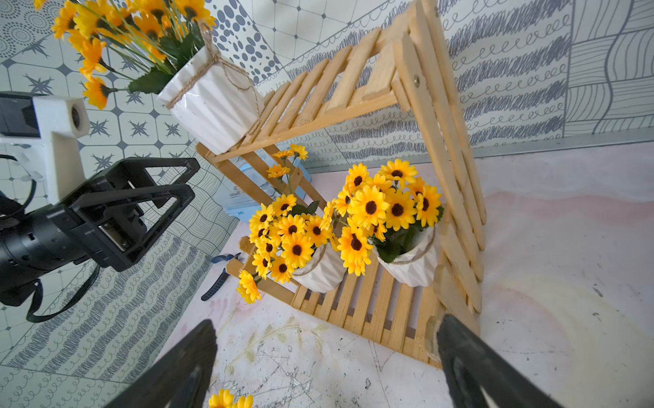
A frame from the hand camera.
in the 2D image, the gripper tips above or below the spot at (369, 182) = below
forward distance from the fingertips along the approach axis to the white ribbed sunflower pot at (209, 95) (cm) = 19
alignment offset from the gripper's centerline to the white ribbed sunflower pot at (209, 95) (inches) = left 5, then up 3
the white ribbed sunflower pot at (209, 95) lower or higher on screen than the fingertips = higher
